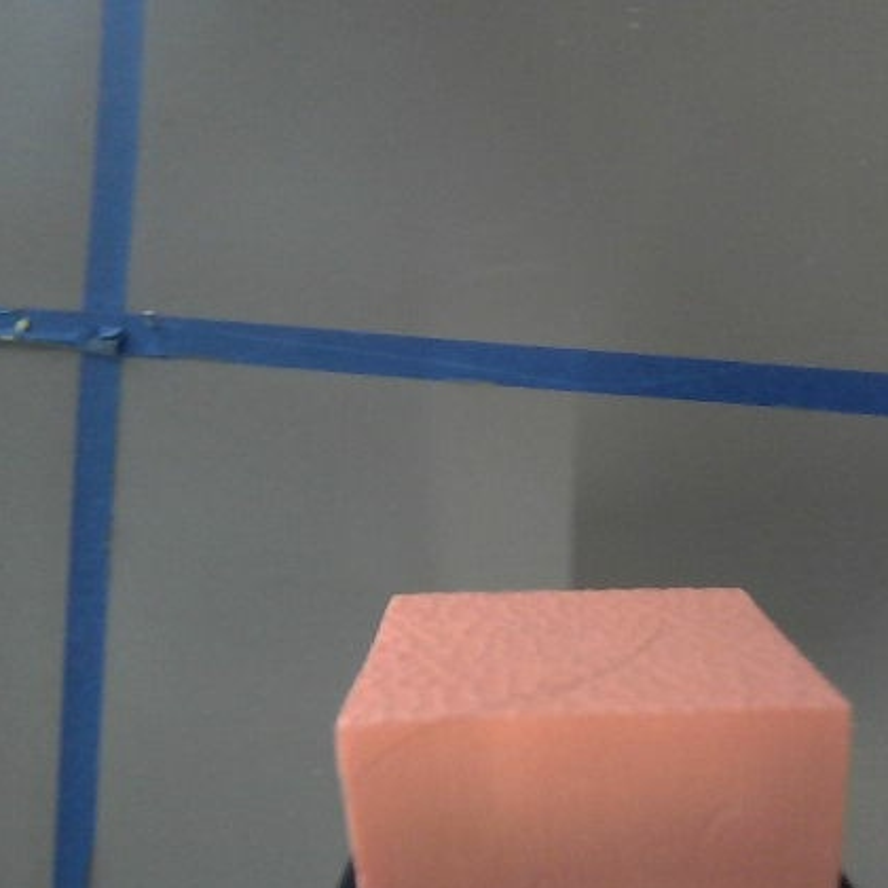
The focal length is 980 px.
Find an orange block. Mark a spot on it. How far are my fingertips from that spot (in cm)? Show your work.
Where the fingertips would meet: at (580, 865), depth ≈ 16.0 cm
Orange block: at (595, 781), depth ≈ 11.1 cm
Forward = object depth - fingertip depth = 11.1 - 16.0 = -4.9 cm
Right of the fingertips ≈ -0.2 cm
Down from the fingertips ≈ -2.7 cm
Total distance = √(forward² + right² + down²) = √((-4.9)² + (-0.2)² + (-2.7)²) = 5.6 cm
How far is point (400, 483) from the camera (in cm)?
23.5
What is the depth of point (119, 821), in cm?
24.1
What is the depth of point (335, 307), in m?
0.233
